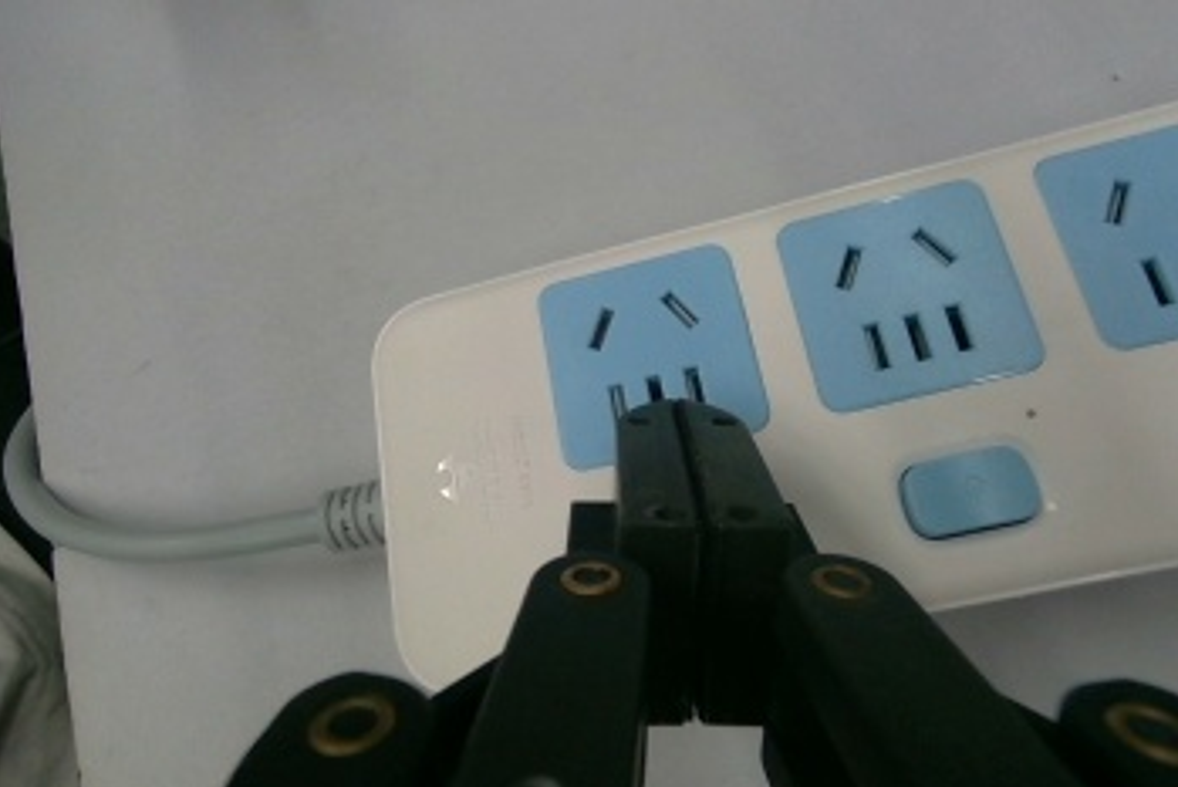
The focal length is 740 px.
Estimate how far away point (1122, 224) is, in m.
0.113
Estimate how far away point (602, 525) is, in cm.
8.6
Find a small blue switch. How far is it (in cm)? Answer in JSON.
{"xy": [970, 494], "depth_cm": 10.7}
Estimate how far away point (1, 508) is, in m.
0.298
